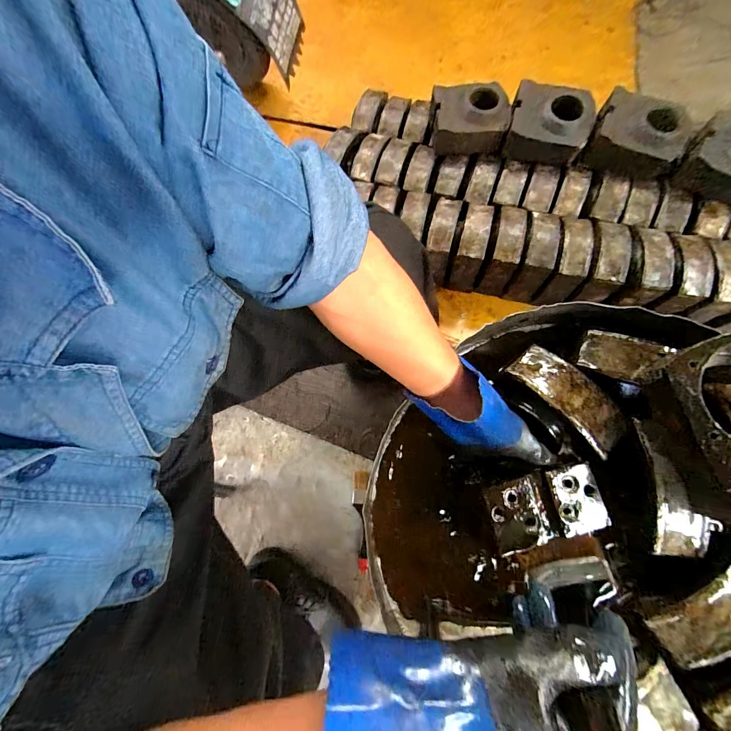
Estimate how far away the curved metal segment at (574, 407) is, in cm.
42.9
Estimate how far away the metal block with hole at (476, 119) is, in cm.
83.0
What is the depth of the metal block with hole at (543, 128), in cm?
80.2
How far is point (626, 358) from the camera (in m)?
0.43
